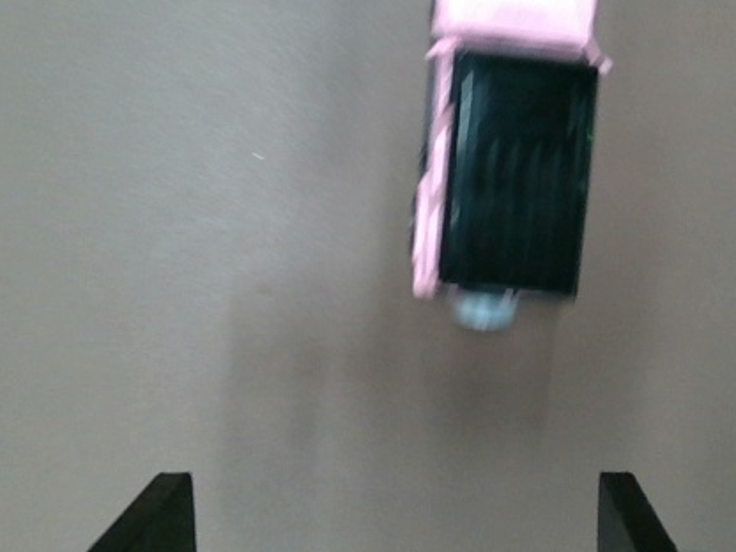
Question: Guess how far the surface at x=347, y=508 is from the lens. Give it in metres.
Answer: 0.255 metres

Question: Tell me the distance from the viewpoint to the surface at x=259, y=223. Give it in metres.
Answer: 0.241 metres

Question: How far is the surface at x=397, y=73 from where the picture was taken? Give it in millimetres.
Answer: 233 millimetres

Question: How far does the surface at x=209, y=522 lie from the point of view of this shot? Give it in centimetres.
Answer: 25.6 centimetres

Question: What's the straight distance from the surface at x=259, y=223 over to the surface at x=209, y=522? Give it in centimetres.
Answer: 10.8 centimetres

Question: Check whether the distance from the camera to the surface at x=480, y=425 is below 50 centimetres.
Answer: yes

